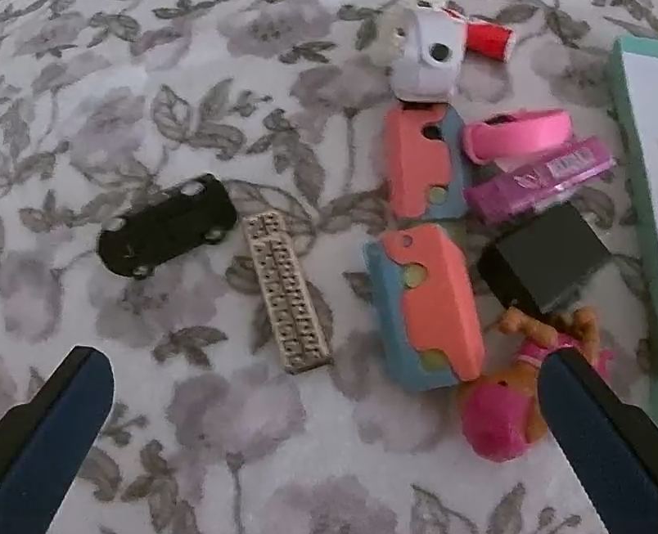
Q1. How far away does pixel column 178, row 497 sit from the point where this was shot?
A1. approx. 21.4 centimetres

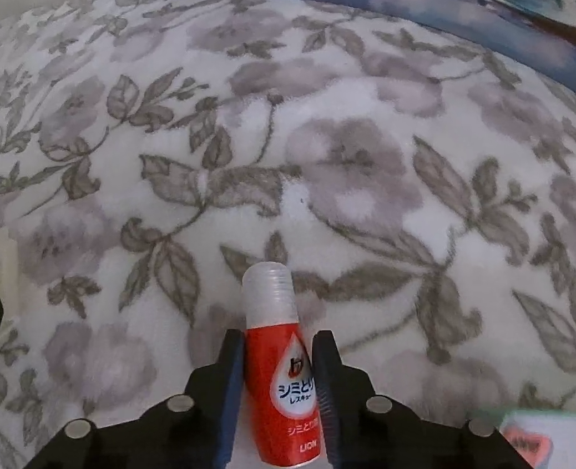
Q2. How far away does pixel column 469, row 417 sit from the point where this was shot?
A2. approx. 11.9 centimetres

